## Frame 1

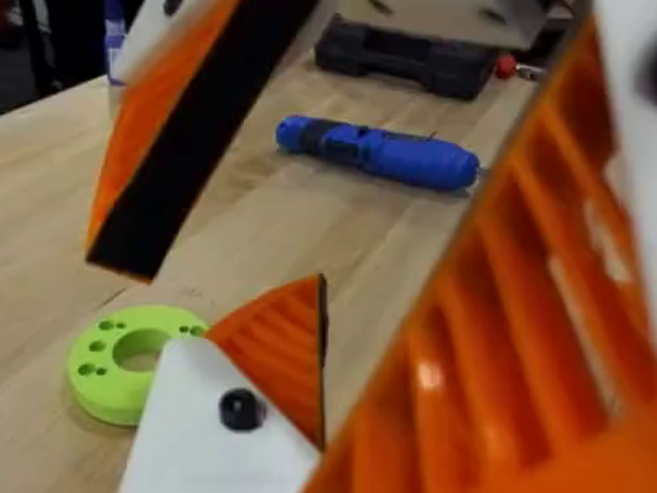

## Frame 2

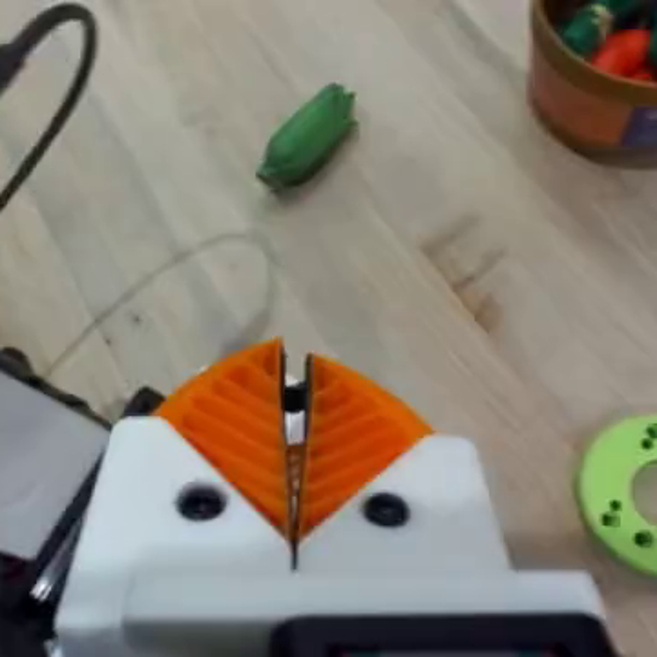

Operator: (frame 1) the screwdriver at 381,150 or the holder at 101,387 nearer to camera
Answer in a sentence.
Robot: Depth-wise, of the screwdriver at 381,150 and the holder at 101,387, the nearer is the holder.
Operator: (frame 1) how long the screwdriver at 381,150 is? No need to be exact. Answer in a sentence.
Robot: The overall length of the screwdriver at 381,150 works out to 20 cm.
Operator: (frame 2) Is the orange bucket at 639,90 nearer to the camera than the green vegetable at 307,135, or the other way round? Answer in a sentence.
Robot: Between the orange bucket at 639,90 and the green vegetable at 307,135, the nearer to the camera turns out to be the orange bucket.
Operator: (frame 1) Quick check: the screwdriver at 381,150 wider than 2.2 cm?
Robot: Yes
